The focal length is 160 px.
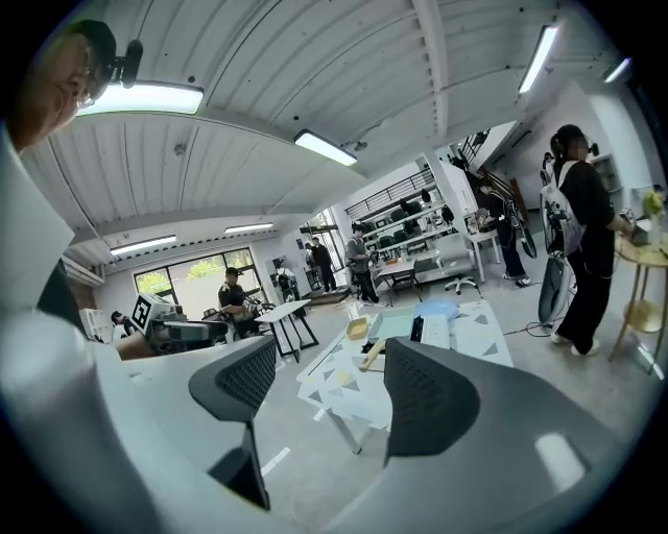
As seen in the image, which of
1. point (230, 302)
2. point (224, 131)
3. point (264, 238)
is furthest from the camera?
point (264, 238)

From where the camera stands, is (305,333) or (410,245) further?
(410,245)

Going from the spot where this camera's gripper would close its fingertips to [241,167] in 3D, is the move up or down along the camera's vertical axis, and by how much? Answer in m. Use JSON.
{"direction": "up", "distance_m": 1.425}

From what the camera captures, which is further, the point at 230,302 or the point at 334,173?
the point at 334,173

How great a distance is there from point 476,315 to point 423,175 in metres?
8.63

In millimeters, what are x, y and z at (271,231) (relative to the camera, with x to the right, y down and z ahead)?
(-2075, -1138, 5225)

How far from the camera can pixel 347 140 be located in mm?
2129

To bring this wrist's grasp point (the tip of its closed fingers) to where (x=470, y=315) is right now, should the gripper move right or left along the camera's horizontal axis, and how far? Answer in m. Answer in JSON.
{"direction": "right", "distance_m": 0.619}

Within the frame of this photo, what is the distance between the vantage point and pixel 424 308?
746 mm

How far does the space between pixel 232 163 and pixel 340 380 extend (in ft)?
8.35

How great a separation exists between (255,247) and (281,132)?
13.071 ft

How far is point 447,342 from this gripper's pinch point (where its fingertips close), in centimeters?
54.0

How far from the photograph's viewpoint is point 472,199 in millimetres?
3525

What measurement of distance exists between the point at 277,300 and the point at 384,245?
12.206ft

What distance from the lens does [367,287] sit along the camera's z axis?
3089mm

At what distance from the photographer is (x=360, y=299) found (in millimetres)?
3645

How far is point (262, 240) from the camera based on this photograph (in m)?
5.00

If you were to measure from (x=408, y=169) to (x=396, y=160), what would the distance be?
5.25 meters

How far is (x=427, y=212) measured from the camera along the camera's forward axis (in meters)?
2.57

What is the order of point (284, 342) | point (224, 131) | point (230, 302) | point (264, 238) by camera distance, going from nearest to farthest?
point (224, 131) < point (230, 302) < point (284, 342) < point (264, 238)

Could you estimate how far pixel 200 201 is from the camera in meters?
2.13

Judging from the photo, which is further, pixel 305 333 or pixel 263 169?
pixel 305 333

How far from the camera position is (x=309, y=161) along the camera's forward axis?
2.37 meters

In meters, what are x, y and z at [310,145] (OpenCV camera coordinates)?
(-0.241, -1.329, 1.530)

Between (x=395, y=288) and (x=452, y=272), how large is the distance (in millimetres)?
1022

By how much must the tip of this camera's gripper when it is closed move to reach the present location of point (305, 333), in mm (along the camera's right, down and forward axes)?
(-514, 1298, 2816)

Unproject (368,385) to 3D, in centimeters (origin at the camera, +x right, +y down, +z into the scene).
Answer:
(12.6, 41.7, 45.9)
